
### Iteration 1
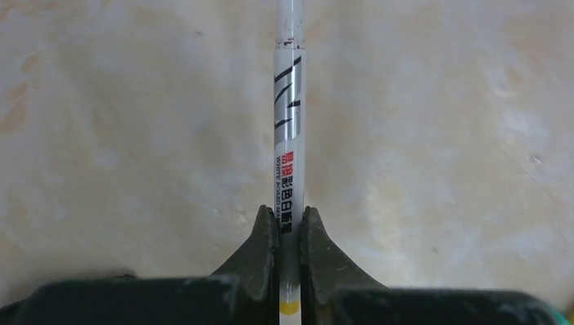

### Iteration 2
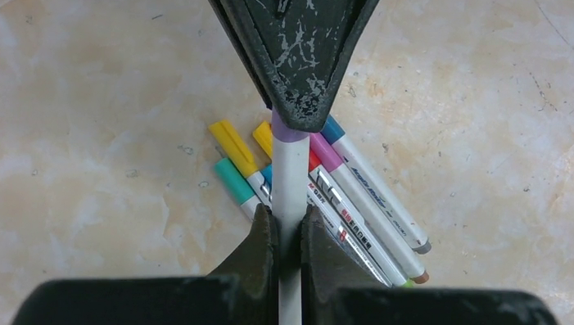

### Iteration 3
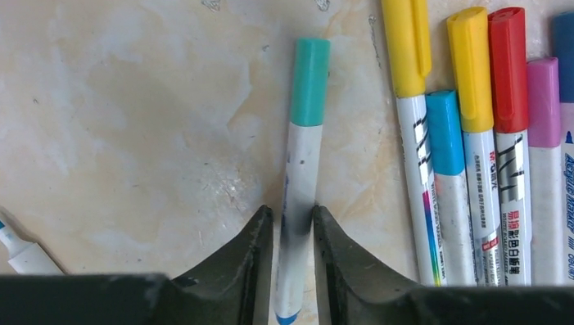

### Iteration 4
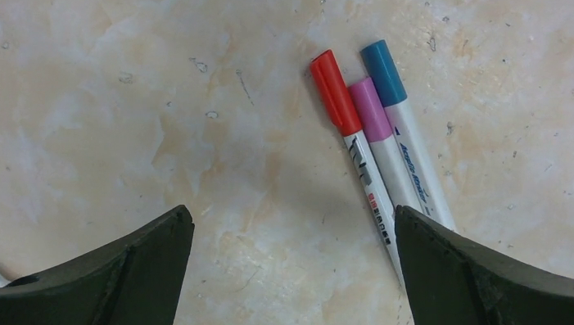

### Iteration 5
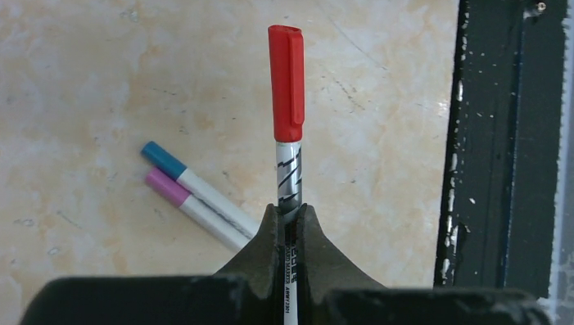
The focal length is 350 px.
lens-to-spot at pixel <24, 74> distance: 0.231 metres
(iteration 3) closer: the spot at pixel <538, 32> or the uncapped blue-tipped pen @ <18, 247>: the spot at pixel <538, 32>
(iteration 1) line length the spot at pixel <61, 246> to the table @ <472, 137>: 0.233 metres
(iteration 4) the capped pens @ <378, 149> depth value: 0.174 metres
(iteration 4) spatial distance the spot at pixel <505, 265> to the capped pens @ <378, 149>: 0.096 metres
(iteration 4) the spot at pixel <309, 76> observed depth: 0.177 metres
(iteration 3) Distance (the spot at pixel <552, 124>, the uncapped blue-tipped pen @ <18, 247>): 0.224 metres
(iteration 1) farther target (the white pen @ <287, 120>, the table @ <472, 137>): the table
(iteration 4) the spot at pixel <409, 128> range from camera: 0.170 metres
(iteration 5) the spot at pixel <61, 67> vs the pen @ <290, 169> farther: the spot at pixel <61, 67>
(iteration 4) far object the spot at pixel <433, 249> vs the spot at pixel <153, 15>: the spot at pixel <153, 15>
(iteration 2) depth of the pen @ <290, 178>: 0.117 metres
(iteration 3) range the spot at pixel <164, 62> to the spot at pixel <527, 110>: 0.134 metres
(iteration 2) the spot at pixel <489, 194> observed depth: 0.235 metres
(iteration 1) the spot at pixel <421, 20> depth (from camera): 0.160 metres
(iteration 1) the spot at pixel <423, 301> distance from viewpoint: 0.032 metres
